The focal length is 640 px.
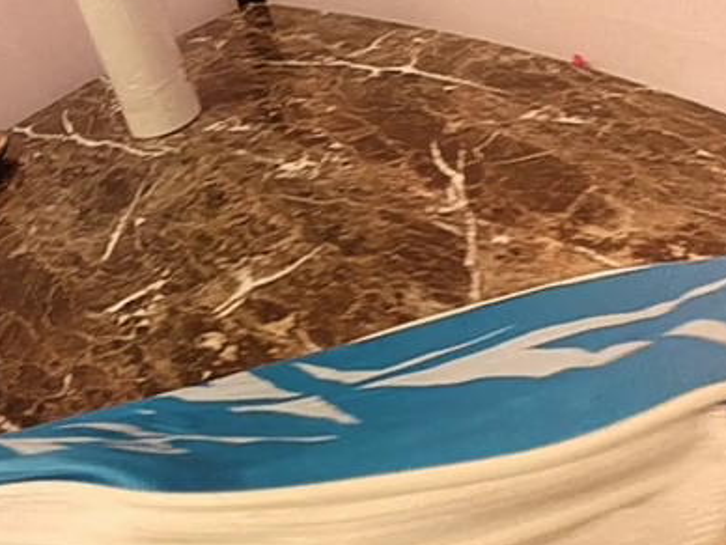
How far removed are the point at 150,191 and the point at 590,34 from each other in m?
0.38

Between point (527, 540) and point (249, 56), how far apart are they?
58.6 cm

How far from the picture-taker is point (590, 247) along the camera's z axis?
32.5 cm

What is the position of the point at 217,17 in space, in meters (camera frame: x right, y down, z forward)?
(-0.178, -0.330, 0.764)

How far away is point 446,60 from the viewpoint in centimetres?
52.9

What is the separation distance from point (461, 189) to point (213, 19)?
0.53 metres

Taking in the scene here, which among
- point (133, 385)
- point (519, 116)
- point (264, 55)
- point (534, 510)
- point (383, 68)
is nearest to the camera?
point (534, 510)

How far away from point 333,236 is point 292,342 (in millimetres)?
82

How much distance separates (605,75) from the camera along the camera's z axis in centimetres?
47.4

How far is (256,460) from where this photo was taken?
0.16m

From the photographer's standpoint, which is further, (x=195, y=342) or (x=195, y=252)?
(x=195, y=252)

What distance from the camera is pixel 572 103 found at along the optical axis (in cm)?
44.3

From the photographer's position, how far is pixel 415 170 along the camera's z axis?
15.90 inches

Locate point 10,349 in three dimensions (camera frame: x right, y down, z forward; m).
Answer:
(-0.208, 0.044, 0.337)

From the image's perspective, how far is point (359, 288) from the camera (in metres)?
0.33

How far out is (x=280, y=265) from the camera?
35.2 centimetres

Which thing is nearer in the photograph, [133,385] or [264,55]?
[133,385]

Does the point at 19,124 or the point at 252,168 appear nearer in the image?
the point at 252,168

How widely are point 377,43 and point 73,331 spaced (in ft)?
1.30

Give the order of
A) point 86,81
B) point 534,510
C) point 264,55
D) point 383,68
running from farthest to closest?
point 86,81, point 264,55, point 383,68, point 534,510

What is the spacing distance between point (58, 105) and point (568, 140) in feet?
1.77

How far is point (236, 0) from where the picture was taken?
82.7cm

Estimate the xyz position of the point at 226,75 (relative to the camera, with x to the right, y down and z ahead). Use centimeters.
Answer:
(-12.8, -19.3, 59.3)
